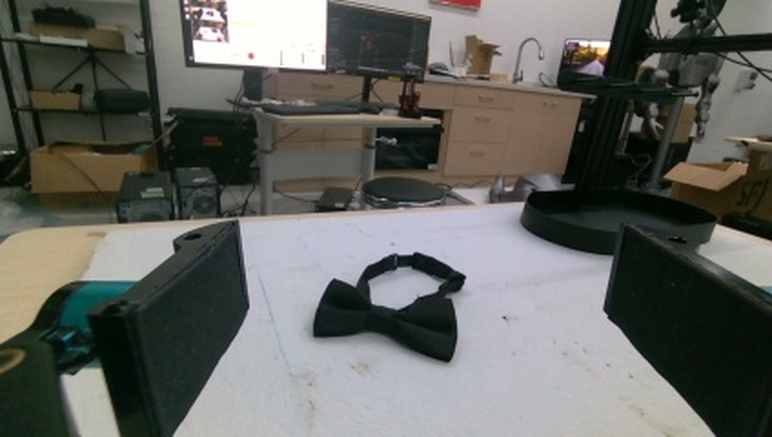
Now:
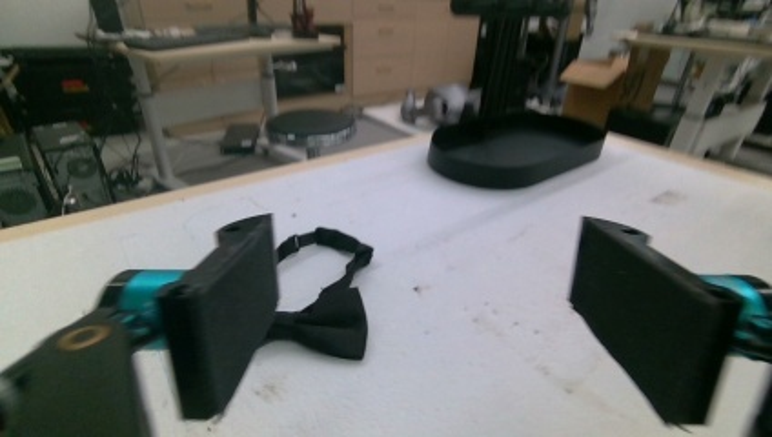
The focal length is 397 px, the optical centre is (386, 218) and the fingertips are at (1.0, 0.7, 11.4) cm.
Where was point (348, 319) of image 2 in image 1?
[442, 324]
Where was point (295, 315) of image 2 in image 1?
[393, 311]
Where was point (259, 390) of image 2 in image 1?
[354, 365]
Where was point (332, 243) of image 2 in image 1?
[426, 268]
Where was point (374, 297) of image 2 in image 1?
[463, 317]
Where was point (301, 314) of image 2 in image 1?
[398, 311]
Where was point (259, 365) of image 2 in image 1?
[355, 347]
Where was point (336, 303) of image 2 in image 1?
[431, 309]
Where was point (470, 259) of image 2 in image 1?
[561, 304]
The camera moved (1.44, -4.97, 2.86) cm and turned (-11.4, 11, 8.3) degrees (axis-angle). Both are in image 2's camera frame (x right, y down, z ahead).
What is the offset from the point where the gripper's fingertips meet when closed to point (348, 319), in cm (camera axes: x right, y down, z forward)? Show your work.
Match in image 1: (442, 324)
Lens distortion: small
With the camera's turn undone = (442, 324) rotated by (11.4, -11, -8.3) degrees = (373, 239)
Parallax in y = 239 - 319 = -80 px
Pixels from centre = 239 - 218 = 21 px
Depth = (focal length · move down - pixels from centre · move ahead) / parallax = (397 · (-4.97) - 21 · 2.86) / (-80) = (-1973.09 - 60.06) / (-80) = -2033.15 / (-80) = 25.4 cm
Right of the camera = (x - centre x) · depth / focal length = (348 - 386) · 25.4 / 397 = -2.4 cm
Down from the camera = (y - centre y) · depth / focal length = (319 - 218) · 25.4 / 397 = 6.5 cm
Offset = (right, down, depth) - fingertips = (-2.4, 6.5, 25.4) - (1.0, 0.7, 11.4) = (-3.4, 5.8, 14.0) cm
Between the fingers? no
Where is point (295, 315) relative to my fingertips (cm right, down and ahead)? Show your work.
Match in image 1: (393, 311)
Lens distortion: small
With the camera's turn undone = (393, 311) rotated by (11.4, -11, -8.3) degrees = (325, 235)
Parallax in y = 235 - 315 = -80 px
Pixels from centre = 235 - 218 = 17 px
Depth = (focal length · move down - pixels from centre · move ahead) / parallax = (397 · (-4.97) - 17 · 2.86) / (-80) = (-1973.09 - 48.62) / (-80) = -2021.71 / (-80) = 25.3 cm
Right of the camera = (x - centre x) · depth / focal length = (295 - 386) · 25.3 / 397 = -5.8 cm
Down from the camera = (y - centre y) · depth / focal length = (315 - 218) · 25.3 / 397 = 6.2 cm
Offset = (right, down, depth) - fingertips = (-5.8, 6.2, 25.3) - (1.0, 0.7, 11.4) = (-6.8, 5.5, 13.9) cm
Between the fingers? no
